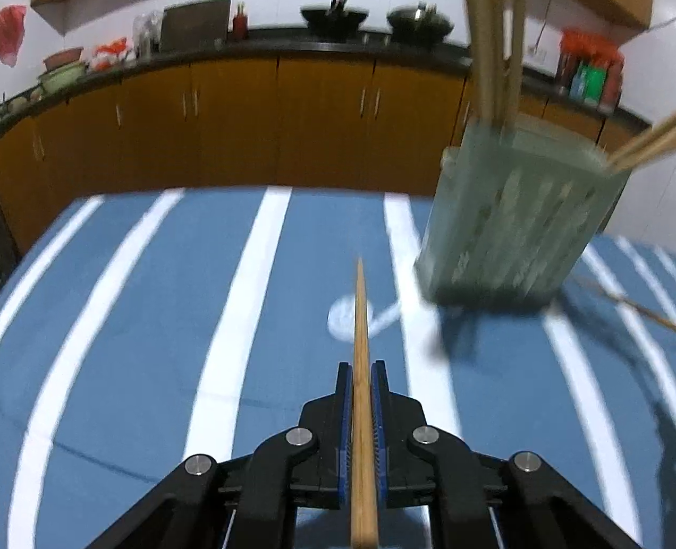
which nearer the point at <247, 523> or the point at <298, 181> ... the point at <247, 523>
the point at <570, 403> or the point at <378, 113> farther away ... the point at <378, 113>
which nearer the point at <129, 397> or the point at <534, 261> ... the point at <129, 397>
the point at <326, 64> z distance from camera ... 43 inches
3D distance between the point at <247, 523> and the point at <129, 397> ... 7 inches
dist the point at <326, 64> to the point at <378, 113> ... 12 inches
